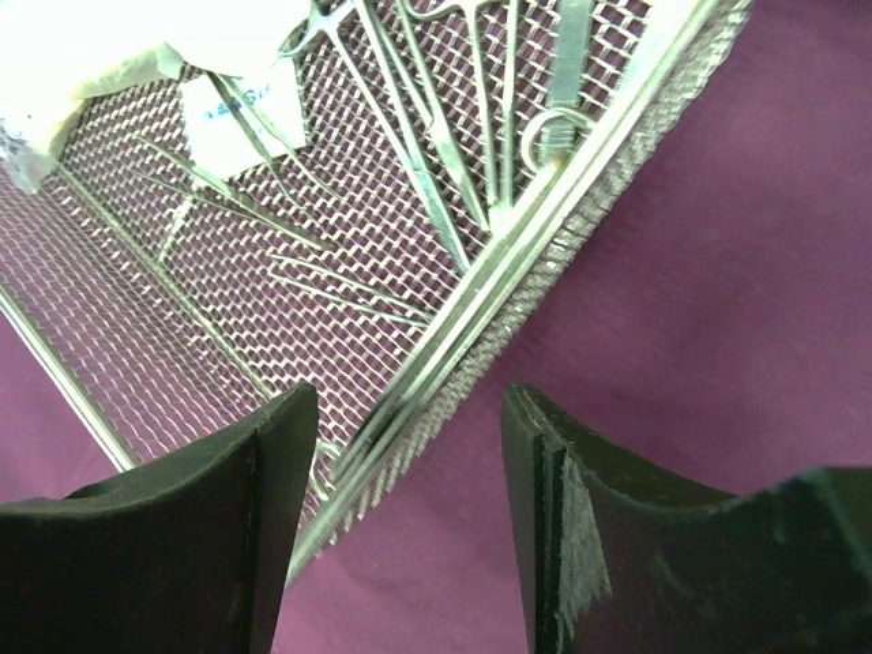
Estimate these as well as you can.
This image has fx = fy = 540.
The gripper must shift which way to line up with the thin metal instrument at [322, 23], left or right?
Confirmed: left.
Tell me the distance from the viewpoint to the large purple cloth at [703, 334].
167 mm, roughly.
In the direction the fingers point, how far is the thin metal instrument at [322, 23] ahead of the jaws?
About 148 mm, forward only.
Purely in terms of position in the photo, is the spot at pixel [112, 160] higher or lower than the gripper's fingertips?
The spot at pixel [112, 160] is higher in the photo.
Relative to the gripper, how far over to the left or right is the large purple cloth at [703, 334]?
Should be 92 mm right.
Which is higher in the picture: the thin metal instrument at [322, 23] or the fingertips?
The thin metal instrument at [322, 23] is higher in the picture.
